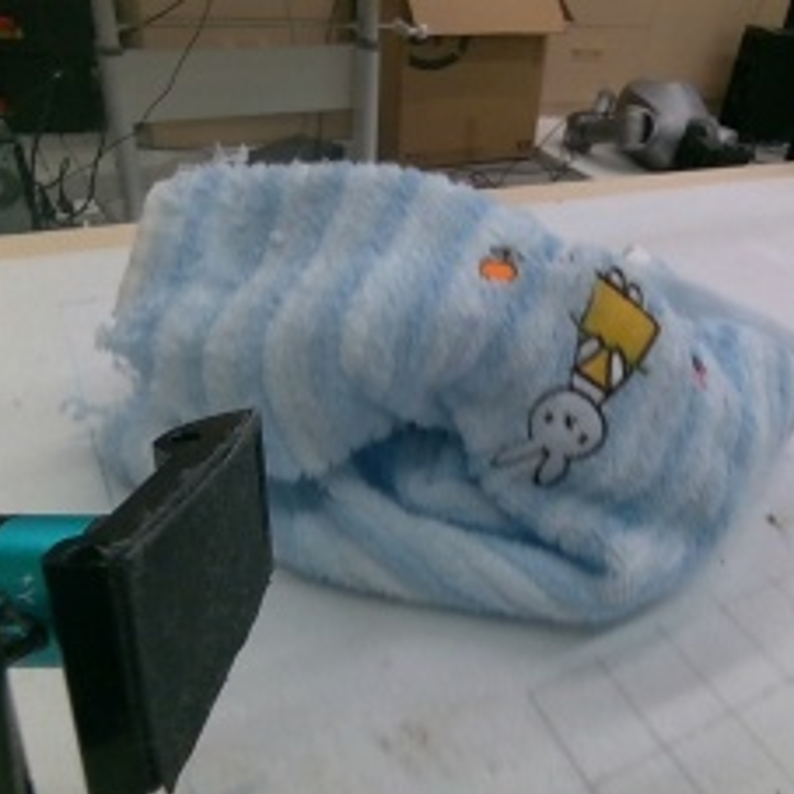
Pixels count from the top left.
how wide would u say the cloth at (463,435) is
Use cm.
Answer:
9.9 cm
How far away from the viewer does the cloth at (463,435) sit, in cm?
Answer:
18.3 cm
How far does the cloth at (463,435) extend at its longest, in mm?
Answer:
166 mm
